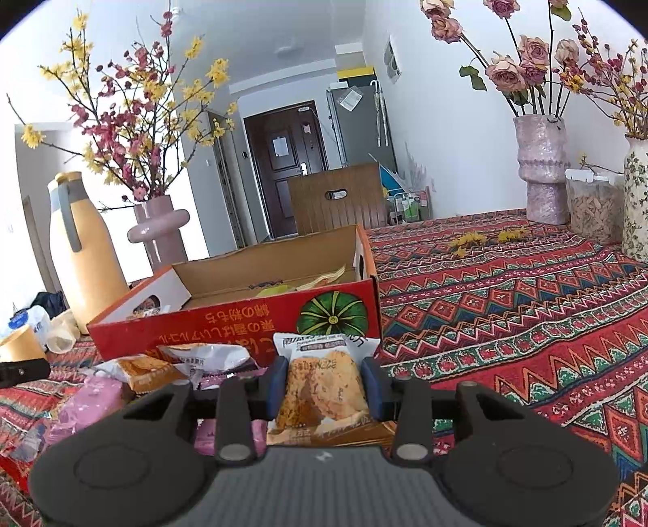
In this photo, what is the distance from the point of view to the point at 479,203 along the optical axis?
3.824 feet

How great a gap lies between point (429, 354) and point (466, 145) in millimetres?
1266

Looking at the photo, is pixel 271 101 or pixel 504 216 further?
pixel 271 101

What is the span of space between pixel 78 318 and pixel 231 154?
3.783 meters

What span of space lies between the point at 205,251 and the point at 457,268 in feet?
9.305

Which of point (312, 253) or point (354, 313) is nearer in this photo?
point (354, 313)

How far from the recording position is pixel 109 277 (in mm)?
461

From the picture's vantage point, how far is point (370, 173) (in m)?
1.154

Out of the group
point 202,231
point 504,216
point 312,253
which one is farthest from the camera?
point 202,231

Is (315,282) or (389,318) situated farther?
(315,282)

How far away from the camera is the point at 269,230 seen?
4.793m

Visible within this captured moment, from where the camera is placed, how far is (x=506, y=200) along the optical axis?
91.8cm

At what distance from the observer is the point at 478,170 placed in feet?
3.559

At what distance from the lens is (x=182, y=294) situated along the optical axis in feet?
1.550

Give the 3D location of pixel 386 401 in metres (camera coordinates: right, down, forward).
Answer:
(0.019, 0.033, 0.086)

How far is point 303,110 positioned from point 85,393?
4.890m

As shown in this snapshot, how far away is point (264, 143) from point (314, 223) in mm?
3828

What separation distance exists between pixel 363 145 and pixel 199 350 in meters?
3.069

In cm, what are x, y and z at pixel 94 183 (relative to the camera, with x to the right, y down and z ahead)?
(-249.6, -118.6, 239.4)

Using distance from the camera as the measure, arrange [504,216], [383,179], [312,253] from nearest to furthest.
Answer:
[312,253] → [504,216] → [383,179]

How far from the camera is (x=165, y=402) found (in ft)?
0.249

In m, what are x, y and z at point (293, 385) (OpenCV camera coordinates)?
(-0.013, 0.039, 0.121)

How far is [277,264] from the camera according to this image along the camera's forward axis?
460 millimetres
